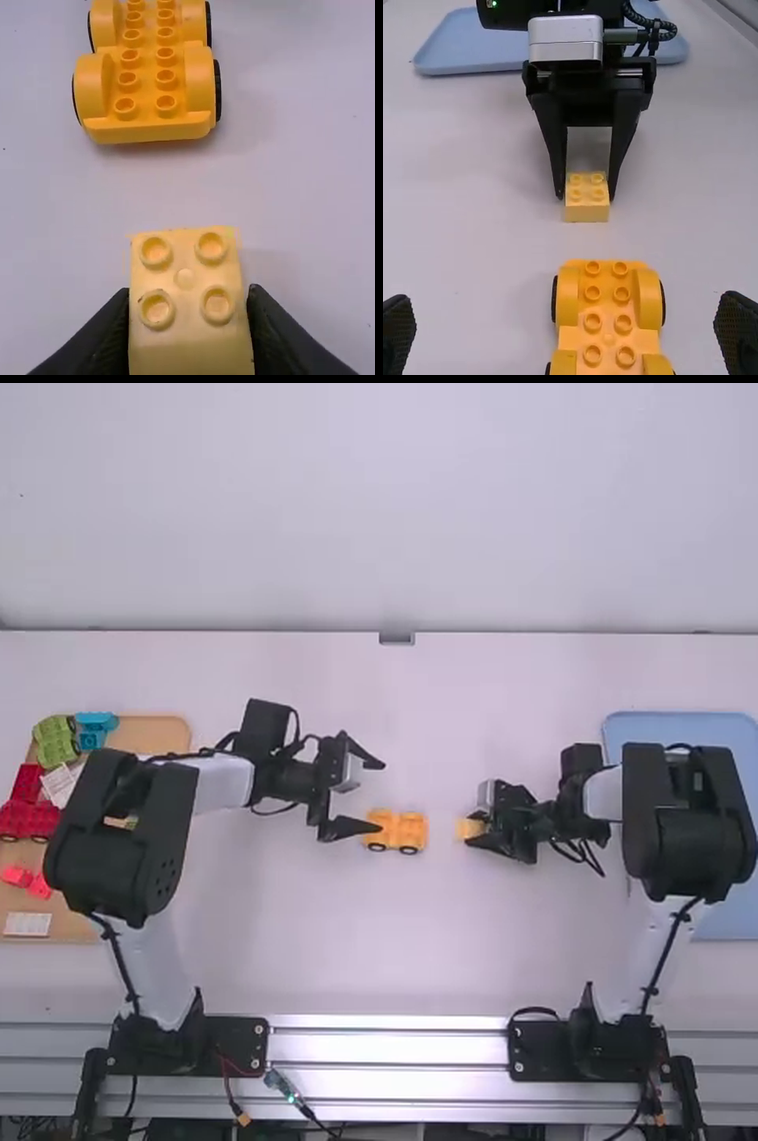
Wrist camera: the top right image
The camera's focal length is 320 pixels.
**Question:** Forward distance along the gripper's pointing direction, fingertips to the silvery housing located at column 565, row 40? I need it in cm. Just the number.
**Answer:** 12.2

